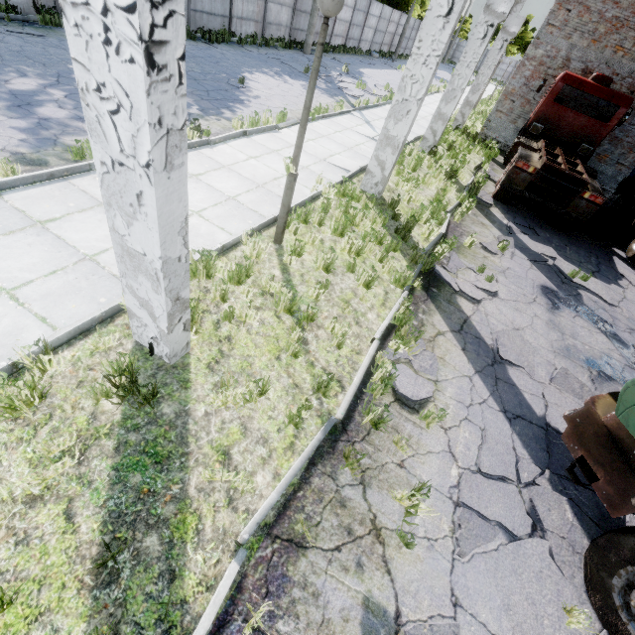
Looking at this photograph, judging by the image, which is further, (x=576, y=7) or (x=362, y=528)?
(x=576, y=7)

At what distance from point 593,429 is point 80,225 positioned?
7007 millimetres

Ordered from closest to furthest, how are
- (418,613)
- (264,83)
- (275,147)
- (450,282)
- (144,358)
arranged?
1. (418,613)
2. (144,358)
3. (450,282)
4. (275,147)
5. (264,83)

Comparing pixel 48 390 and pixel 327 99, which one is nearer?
pixel 48 390

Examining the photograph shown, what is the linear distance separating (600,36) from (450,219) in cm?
1387

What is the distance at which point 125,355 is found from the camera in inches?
129

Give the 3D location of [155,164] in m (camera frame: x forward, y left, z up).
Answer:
(2.08, 1.06, 1.00)

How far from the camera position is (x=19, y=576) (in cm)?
228

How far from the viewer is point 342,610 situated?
8.64ft

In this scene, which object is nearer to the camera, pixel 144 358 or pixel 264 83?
pixel 144 358

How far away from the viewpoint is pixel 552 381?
5.33 meters

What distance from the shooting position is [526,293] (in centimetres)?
720

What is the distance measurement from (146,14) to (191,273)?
3.26 meters

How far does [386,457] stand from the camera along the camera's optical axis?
3.64 metres

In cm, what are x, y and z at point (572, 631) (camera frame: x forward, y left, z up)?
(292, -235, -289)

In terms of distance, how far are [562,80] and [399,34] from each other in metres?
33.2

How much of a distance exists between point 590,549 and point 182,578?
12.8 ft

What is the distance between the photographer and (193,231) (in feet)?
17.9

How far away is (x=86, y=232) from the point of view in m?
4.74

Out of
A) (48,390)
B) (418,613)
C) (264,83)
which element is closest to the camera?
(418,613)

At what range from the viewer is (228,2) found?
16609mm

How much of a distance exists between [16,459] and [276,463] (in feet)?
7.35

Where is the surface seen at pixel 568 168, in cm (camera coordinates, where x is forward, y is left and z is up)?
(1020, -804, 479)
